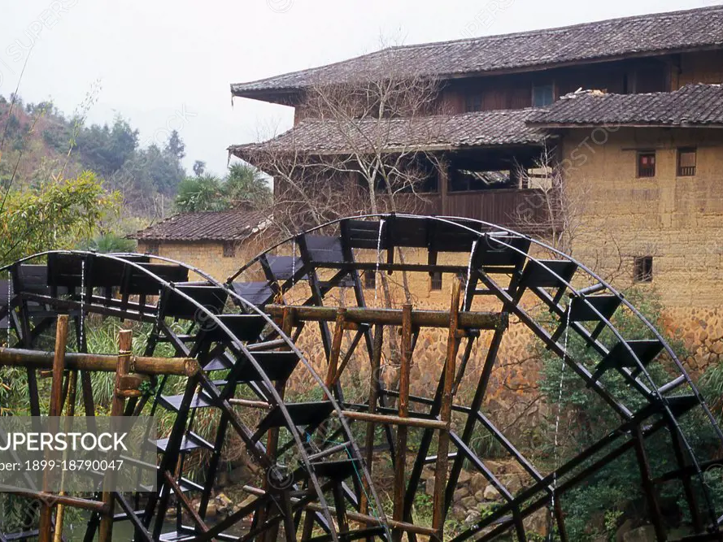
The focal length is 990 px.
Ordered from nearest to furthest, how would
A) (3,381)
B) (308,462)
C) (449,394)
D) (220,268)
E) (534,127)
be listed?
(308,462) < (449,394) < (3,381) < (534,127) < (220,268)

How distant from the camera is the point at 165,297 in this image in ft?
28.3

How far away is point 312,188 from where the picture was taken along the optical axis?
66.0 ft

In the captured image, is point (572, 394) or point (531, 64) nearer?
point (572, 394)

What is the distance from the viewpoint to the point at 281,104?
24.1 metres

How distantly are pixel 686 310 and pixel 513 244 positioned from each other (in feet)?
27.5

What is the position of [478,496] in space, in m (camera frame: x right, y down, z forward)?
(1.86, 3.58, 15.77)

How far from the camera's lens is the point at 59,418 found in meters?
8.08

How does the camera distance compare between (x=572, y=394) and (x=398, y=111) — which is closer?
(x=572, y=394)

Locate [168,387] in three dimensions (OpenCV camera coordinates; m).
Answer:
(-3.46, 2.09, 17.73)

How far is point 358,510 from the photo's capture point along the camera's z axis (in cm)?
1032

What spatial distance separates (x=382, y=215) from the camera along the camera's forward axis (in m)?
10.1

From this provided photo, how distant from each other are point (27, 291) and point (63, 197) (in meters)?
3.32

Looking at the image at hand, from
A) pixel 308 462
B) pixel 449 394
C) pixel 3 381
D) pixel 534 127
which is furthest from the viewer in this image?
pixel 534 127

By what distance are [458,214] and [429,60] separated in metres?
4.59

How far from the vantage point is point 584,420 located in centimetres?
1471

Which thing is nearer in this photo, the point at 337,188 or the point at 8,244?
the point at 8,244

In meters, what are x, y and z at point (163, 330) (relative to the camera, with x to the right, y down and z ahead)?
(-1.72, 0.52, 8.58)

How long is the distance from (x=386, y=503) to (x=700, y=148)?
822 cm

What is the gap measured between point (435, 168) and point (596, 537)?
8873 millimetres

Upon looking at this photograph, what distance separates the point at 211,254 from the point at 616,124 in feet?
30.2

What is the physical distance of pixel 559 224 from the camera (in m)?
18.1

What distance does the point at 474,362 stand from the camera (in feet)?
58.9
